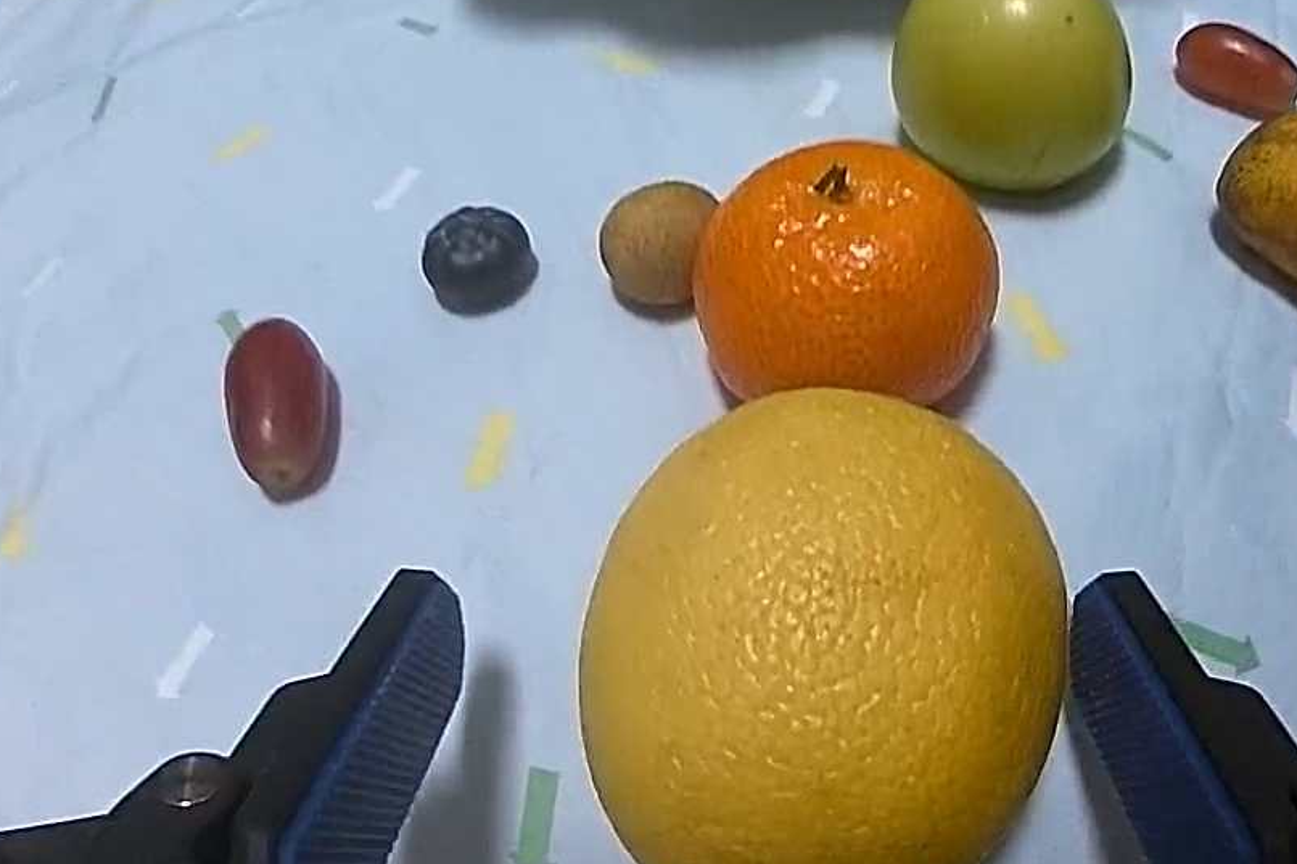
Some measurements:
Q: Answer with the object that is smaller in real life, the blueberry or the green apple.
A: The blueberry
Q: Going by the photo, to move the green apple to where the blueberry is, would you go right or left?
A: Left
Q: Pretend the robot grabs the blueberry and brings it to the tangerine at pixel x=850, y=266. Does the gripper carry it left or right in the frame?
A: Right
